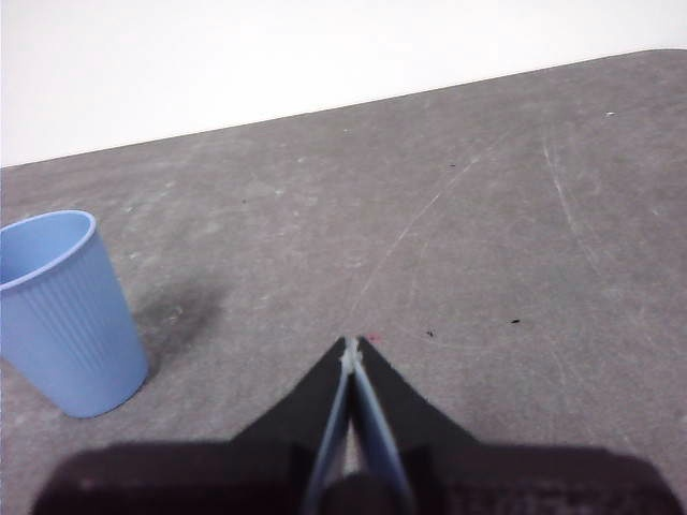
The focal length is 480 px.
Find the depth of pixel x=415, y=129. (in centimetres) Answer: 59.5
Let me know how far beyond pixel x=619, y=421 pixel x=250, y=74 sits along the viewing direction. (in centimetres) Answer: 47.9
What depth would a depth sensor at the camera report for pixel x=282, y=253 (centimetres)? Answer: 40.9
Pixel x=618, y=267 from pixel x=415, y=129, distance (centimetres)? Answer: 33.7
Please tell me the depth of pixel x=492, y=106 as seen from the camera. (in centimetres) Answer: 60.8
